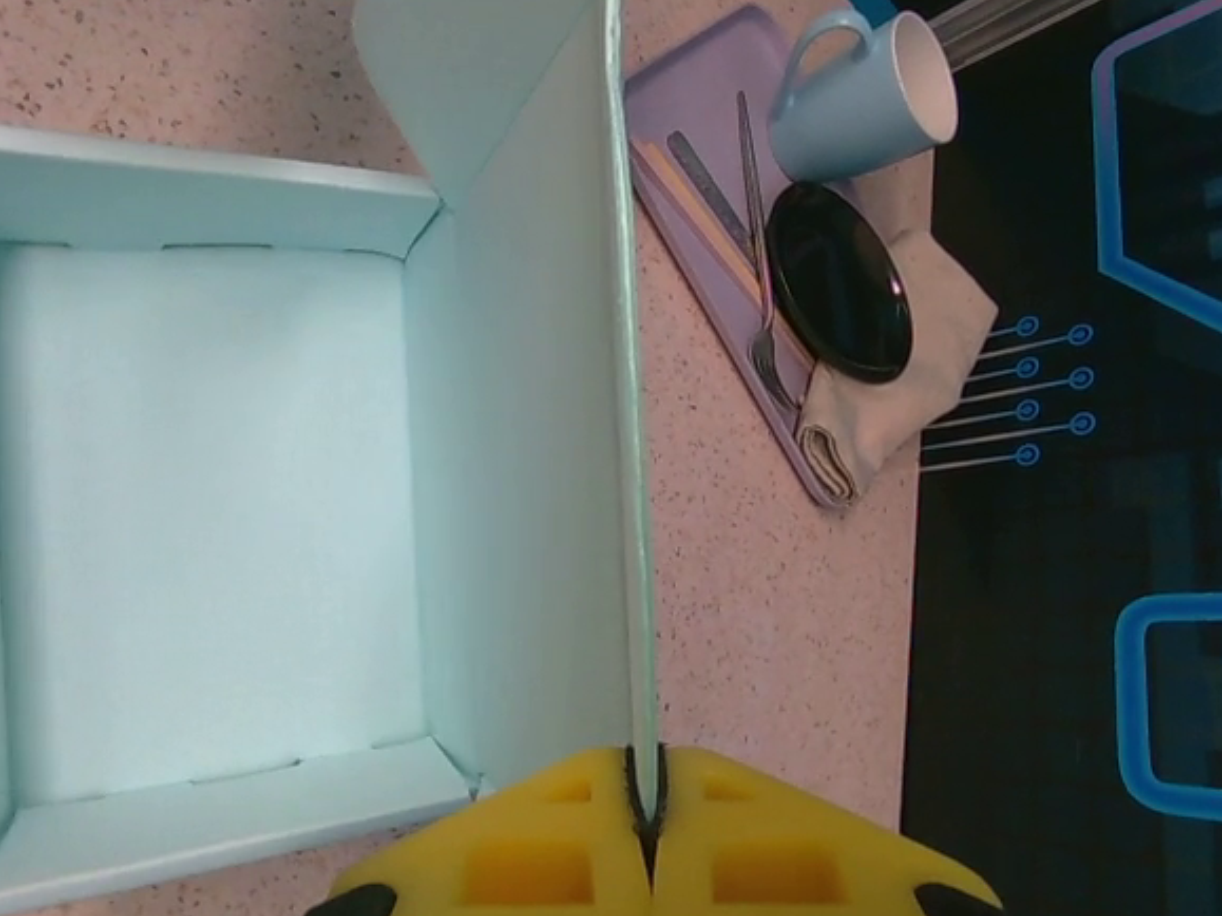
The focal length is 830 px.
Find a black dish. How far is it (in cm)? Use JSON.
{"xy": [836, 279], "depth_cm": 57.7}
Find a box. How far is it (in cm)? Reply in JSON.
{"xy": [307, 573], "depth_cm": 22.6}
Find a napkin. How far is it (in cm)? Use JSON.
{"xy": [851, 427], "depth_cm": 54.6}
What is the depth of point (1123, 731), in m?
0.514
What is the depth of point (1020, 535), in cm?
60.2
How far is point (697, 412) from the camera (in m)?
0.486
